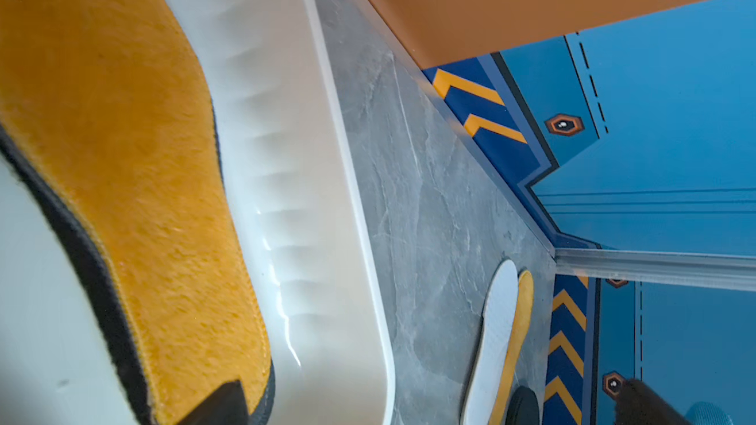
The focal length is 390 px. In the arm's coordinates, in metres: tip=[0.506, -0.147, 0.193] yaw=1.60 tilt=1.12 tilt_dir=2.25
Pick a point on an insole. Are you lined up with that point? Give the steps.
Insole: at (88, 88)
Spot straight below the gripper: (161, 328)
Offset right in the image ≈ -0.031 m
Offset up in the image ≈ 0.093 m
Image right, in the arm's axes = (cos(yaw), sin(yaw)) = (cos(1.60), sin(1.60)) = (-0.029, 1.000)
Image up, in the arm's axes = (-sin(yaw), cos(yaw)) = (-1.000, -0.029)
Move = offset right × image right + offset up × image up = -0.031 × (-0.029, 1.000) + 0.093 × (-1.000, -0.029) = (-0.092, -0.034) m
Goal = tip + move = (0.506, -0.147) + (-0.092, -0.034) = (0.414, -0.181) m
Distance to move = √((-0.092)² + (-0.034)²) = 0.098 m
Lined up (within 0.02 m)? 0.098 ≥ 0.02, so no
